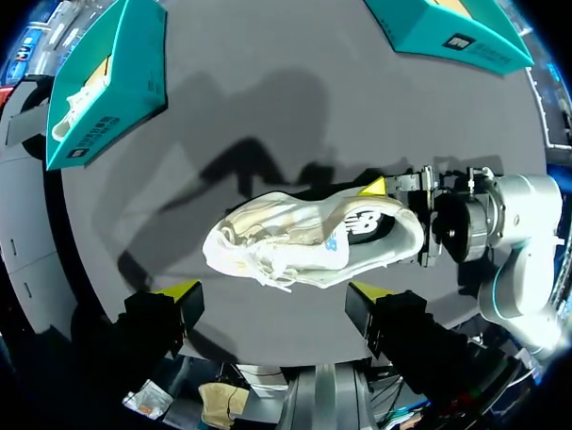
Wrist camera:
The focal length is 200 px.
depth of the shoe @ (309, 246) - 7.5 inches
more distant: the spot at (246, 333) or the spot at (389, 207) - the spot at (246, 333)
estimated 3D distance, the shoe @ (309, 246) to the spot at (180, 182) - 9.8 inches
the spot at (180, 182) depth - 12.0 inches
